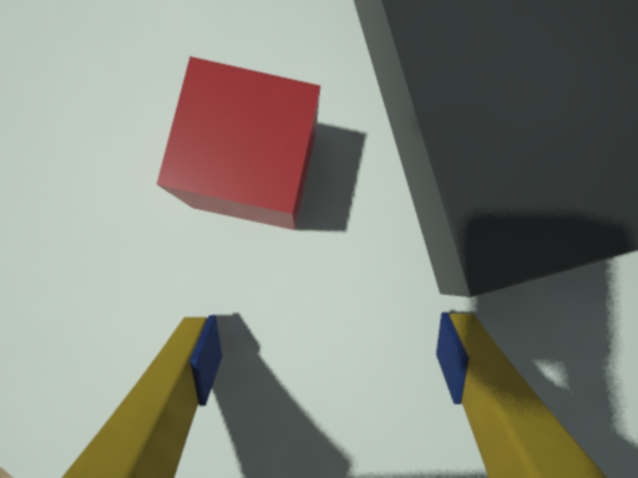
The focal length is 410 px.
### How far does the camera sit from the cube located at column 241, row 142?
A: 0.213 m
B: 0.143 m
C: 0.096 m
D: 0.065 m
C: 0.096 m

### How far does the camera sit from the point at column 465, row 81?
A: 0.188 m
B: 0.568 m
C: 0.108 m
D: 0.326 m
C: 0.108 m

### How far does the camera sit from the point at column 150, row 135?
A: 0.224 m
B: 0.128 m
B: 0.128 m

